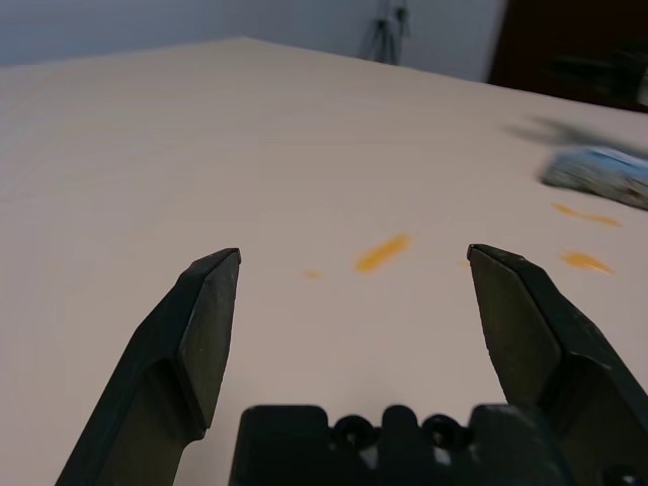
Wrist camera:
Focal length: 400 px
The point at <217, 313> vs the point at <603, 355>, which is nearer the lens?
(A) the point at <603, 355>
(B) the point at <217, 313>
A
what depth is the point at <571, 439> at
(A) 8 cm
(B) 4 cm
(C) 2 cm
A
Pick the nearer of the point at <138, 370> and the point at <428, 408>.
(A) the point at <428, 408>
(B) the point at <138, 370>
B
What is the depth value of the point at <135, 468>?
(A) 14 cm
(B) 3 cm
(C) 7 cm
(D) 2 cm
C
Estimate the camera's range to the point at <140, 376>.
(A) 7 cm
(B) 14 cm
A
